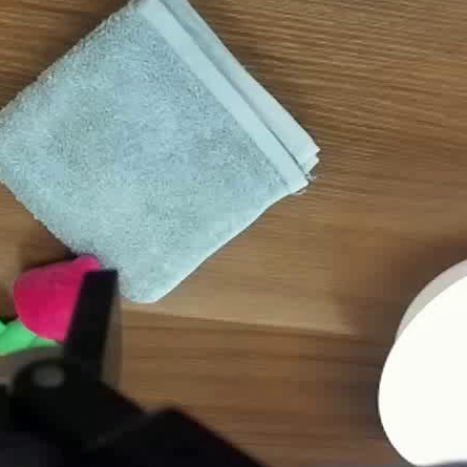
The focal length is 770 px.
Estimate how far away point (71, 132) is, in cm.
48.7
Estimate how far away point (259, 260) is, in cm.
56.7
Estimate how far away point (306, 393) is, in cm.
63.4
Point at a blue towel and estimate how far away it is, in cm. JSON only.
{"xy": [144, 148], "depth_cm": 49.5}
